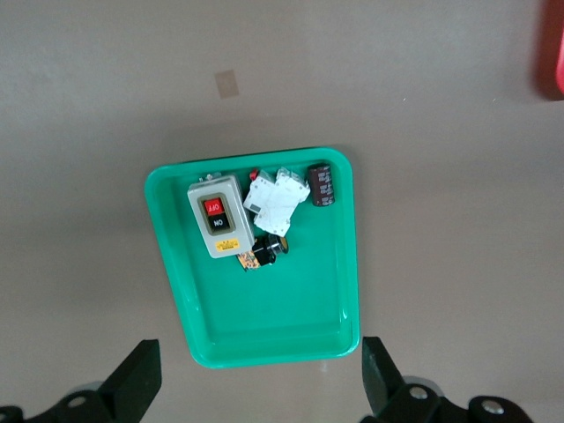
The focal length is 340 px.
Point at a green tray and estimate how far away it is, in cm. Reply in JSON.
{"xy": [291, 310], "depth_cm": 53.3}
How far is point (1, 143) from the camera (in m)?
0.436
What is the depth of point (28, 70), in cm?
40.3
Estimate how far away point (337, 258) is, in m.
0.495
